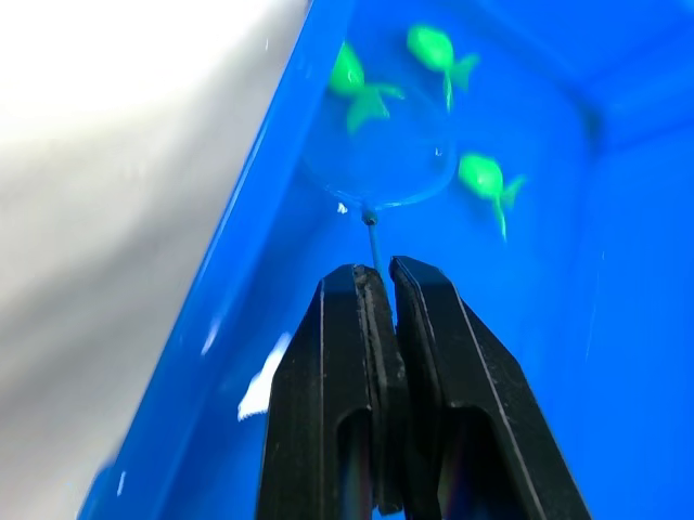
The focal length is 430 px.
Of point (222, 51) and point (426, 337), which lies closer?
point (426, 337)

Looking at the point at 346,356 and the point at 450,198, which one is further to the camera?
the point at 450,198

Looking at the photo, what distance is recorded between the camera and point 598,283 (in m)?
0.21

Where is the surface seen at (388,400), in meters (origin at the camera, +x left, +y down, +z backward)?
(-0.006, 0.021, -0.061)

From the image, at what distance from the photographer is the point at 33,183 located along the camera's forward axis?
13.8 cm

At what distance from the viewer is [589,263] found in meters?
0.21

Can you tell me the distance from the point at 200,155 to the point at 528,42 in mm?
157

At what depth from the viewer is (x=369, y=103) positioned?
169 millimetres

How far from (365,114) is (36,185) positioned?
0.12 meters

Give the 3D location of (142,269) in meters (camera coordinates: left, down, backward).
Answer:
(0.073, 0.004, -0.151)

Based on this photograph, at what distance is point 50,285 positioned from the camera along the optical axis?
138 mm

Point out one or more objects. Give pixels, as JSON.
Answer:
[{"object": "net", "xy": [380, 163]}]

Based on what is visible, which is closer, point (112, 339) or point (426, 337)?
point (426, 337)

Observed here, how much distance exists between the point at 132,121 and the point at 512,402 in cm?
15.7

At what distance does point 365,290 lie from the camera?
7.9 cm

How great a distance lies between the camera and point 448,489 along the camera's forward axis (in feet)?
0.20

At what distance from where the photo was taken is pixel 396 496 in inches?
2.53

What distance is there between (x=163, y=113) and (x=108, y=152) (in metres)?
0.03
